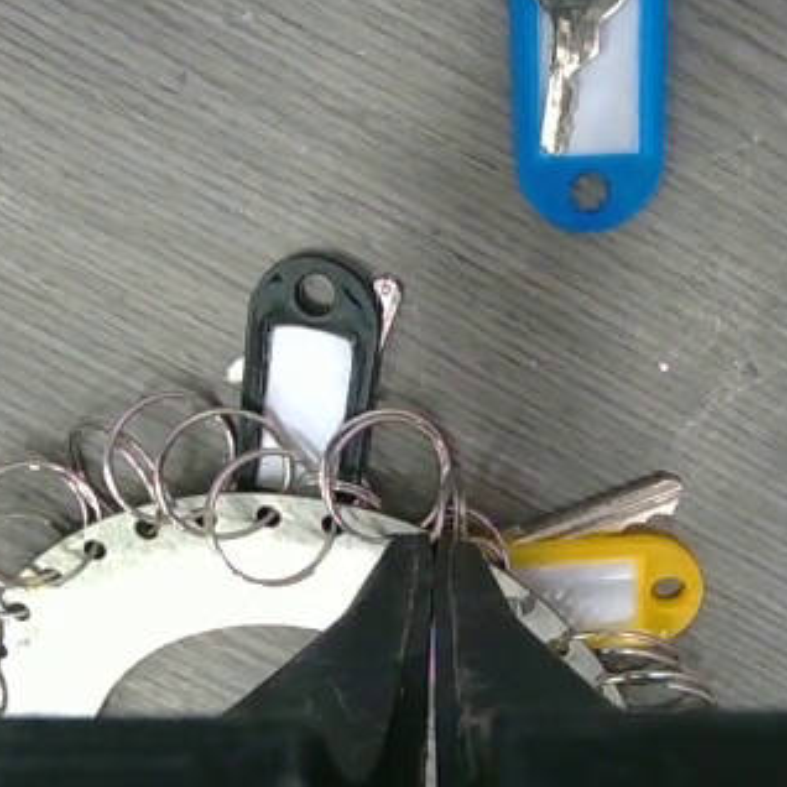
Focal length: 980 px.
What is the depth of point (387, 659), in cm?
9.5
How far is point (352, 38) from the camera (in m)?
0.143
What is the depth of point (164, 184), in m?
0.153
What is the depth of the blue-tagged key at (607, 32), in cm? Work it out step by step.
Actual span ≈ 2.2 cm
Edge pixels: (511, 14), (666, 44)
Apparent span = √((666 - 511)² + (44 - 14)²) = 158 px
Depth = focal length × actual span / apparent span = 980 × 2.2 / 158 = 13.6 cm
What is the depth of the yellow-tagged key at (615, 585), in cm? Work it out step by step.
Actual span ≈ 3.1 cm
Edge pixels: (528, 585), (704, 585)
Apparent span = 704 - 528 = 176 px
Depth = focal length × actual span / apparent span = 980 × 3.1 / 176 = 17.3 cm
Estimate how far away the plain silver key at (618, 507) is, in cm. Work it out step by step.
Actual span ≈ 3.1 cm
Edge pixels: (507, 541), (683, 488)
Apparent span = √((683 - 507)² + (541 - 488)²) = 184 px
Depth = focal length × actual span / apparent span = 980 × 3.1 / 184 = 16.5 cm
